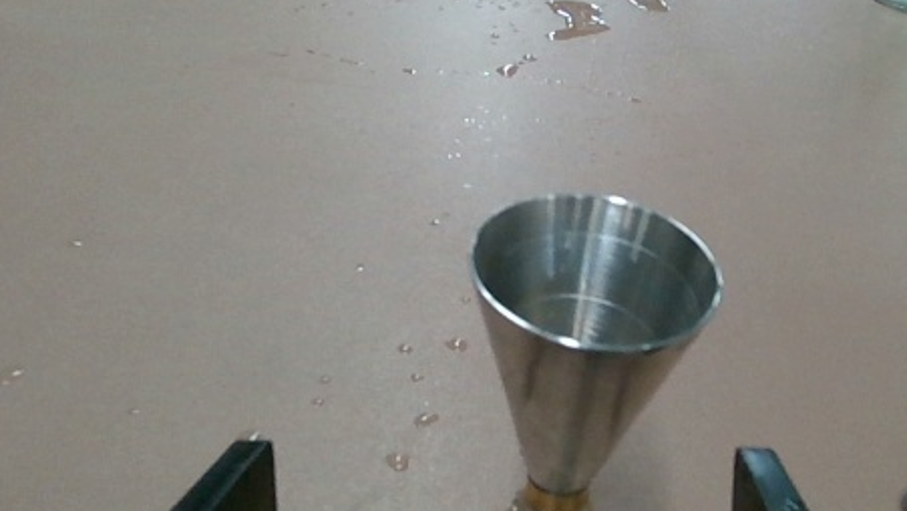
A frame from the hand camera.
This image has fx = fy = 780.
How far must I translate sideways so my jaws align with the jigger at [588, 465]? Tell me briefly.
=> 1.7 centimeters right to line up with the jigger at [588, 465].
